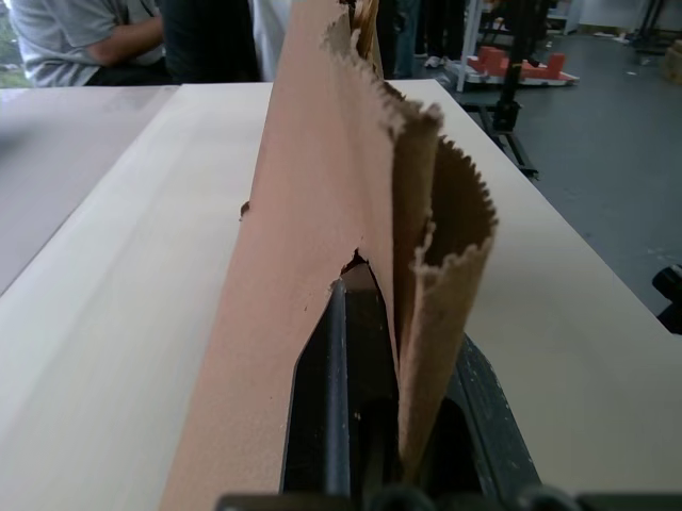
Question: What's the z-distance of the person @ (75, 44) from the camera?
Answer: 96.7 centimeters

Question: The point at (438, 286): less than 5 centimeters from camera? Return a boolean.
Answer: false

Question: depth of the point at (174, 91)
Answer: 58.2 centimeters

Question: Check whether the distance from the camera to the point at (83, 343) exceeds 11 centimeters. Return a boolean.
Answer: true

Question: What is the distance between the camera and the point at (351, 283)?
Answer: 7.7 centimeters

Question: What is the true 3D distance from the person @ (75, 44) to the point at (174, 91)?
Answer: 60.4 centimeters

